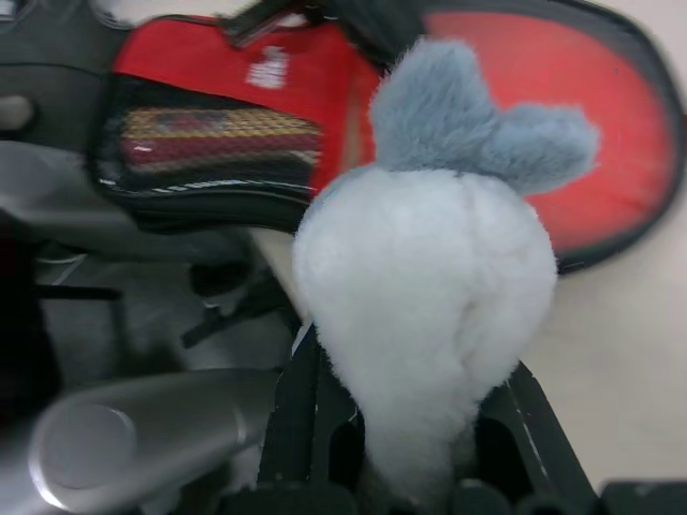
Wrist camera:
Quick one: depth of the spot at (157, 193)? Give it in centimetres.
21 cm
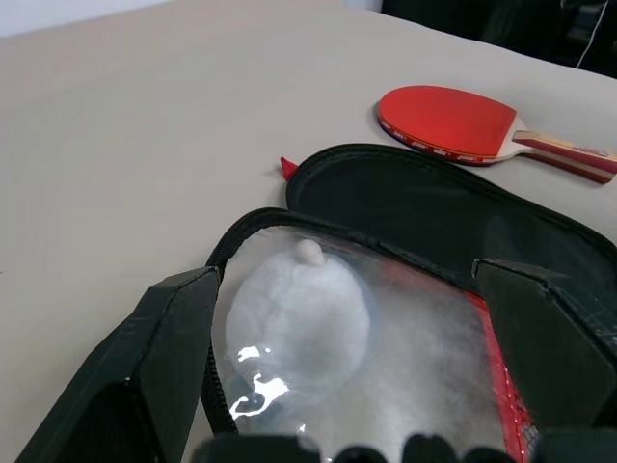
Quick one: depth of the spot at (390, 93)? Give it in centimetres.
42 cm
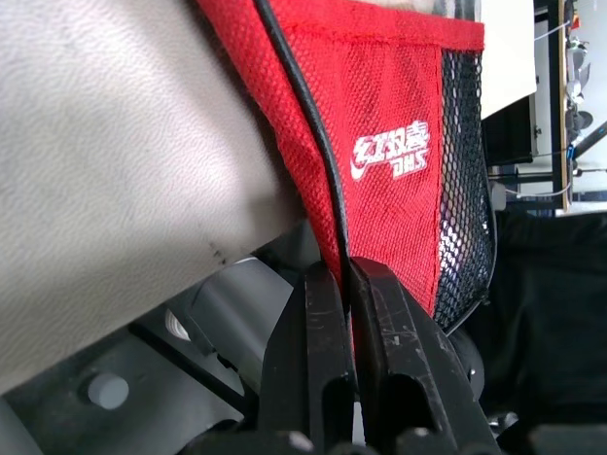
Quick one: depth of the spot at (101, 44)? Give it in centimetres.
7 cm
